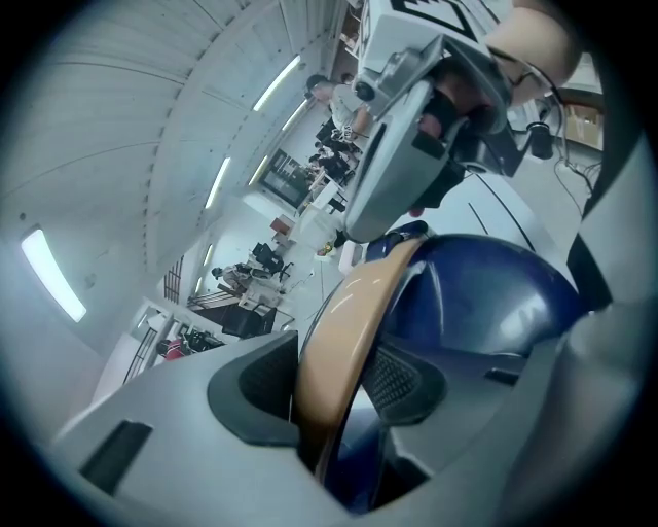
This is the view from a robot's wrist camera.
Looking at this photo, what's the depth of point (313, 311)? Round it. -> 85 inches.
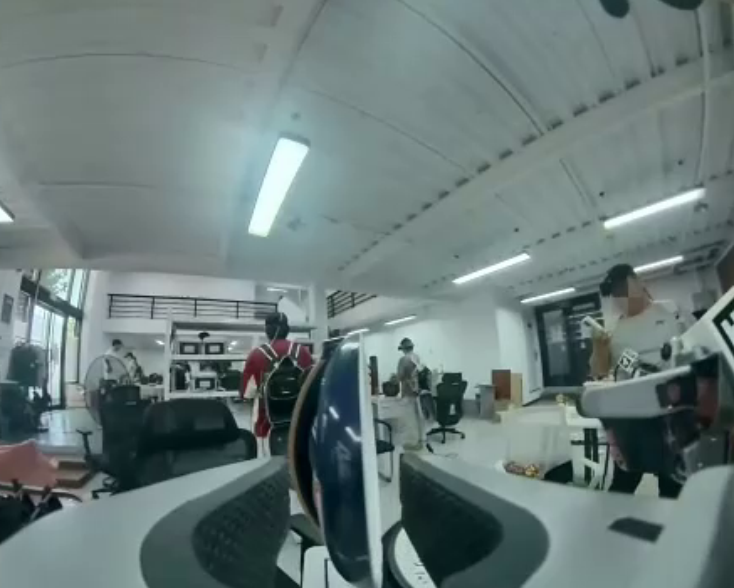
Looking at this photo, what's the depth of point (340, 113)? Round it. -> 63 inches.
